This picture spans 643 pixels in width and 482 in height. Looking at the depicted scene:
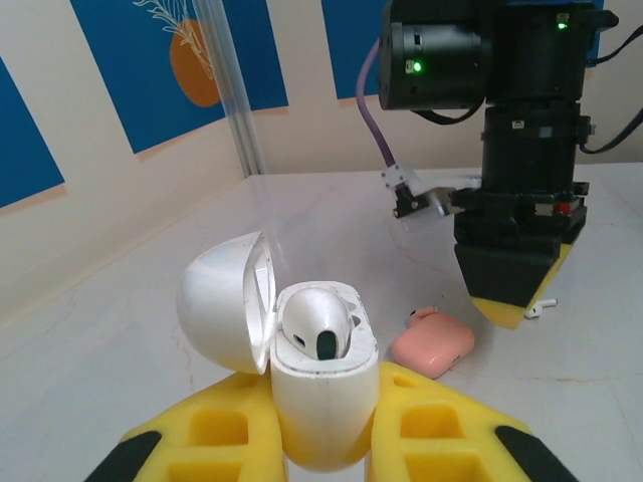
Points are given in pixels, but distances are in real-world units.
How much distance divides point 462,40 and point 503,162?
0.260 ft

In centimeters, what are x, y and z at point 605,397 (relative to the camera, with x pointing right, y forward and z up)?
(18.1, 24.9, -10.0)

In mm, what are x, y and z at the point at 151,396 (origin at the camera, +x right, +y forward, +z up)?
(-143, 328, -131)

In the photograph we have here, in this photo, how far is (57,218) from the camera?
553 millimetres

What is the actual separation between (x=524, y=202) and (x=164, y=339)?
1.131ft

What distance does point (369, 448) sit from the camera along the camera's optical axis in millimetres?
75

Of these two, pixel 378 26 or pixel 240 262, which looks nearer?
pixel 240 262

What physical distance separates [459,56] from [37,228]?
1.846ft

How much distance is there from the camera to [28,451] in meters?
0.302

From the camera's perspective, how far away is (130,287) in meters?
0.511

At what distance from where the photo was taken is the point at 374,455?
0.200 feet

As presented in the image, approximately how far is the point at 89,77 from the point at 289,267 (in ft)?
1.401

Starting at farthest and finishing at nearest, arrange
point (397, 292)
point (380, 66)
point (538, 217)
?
1. point (397, 292)
2. point (380, 66)
3. point (538, 217)

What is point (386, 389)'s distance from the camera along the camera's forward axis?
0.256 ft

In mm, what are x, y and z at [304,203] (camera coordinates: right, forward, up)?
(-28, 652, 61)

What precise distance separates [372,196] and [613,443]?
0.448m

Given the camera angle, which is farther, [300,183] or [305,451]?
[300,183]

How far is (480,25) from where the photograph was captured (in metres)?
0.230

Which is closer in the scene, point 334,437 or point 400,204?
point 334,437

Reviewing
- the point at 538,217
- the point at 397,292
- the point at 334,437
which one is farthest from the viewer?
the point at 397,292

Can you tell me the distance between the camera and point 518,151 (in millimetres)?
247

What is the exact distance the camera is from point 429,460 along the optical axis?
60 mm

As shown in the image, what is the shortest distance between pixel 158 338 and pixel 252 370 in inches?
14.33
